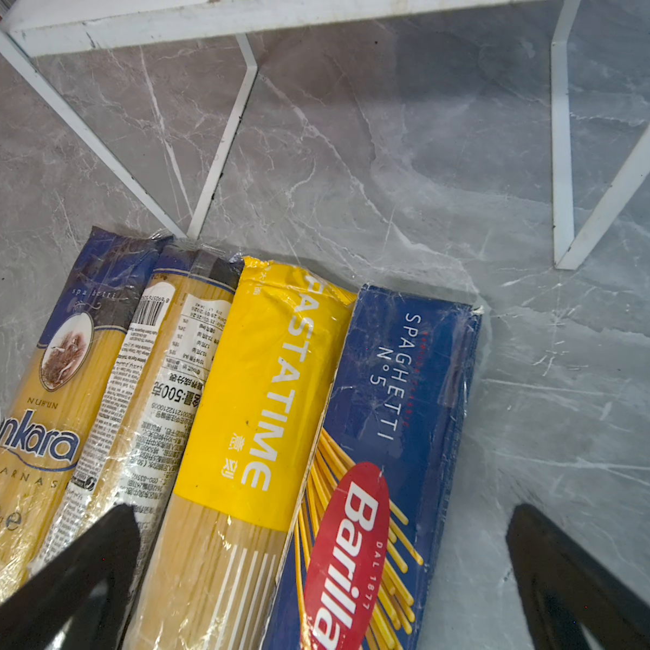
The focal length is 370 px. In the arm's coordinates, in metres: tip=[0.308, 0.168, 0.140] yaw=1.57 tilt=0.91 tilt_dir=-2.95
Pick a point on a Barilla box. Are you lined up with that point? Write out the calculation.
Barilla box: pixel (370, 513)
Going straight down, the gripper lands at: (366, 508)
Gap right in the picture ≈ 0.001 m
Gap up in the picture ≈ -0.002 m
Picture right, in the arm's axes = (cos(yaw), sin(yaw)) = (cos(1.57), sin(1.57)) = (0.001, 1.000)
Picture up, in the arm's axes = (-sin(yaw), cos(yaw)) = (-1.000, 0.001)
Move = gap right * picture right + gap up * picture up = 0.001 * (0.001, 1.000) + (-0.002) * (-1.000, 0.001) = (0.002, 0.001) m
New position = tip + move = (0.308, 0.168) + (0.002, 0.001) = (0.310, 0.169) m
Length of the move = sqrt(0.002^2 + 0.001^2) = 0.002 m
Lined up (within 0.02 m)? 0.002 < 0.02, so yes
